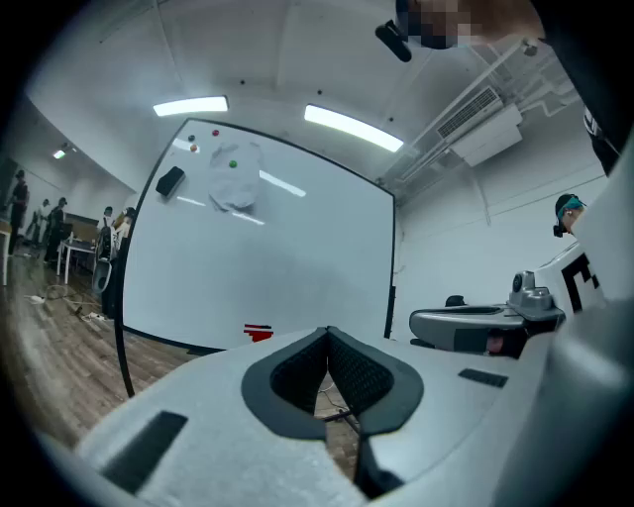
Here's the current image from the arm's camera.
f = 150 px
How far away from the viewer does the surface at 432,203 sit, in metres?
roughly 2.285 metres
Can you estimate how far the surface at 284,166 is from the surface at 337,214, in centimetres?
roughly 31.4 centimetres
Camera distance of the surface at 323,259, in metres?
roughly 0.620 metres
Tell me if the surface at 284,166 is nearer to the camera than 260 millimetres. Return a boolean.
false
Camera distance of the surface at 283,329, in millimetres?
roughly 523 millimetres
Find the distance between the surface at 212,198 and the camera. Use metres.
roughly 0.450 metres
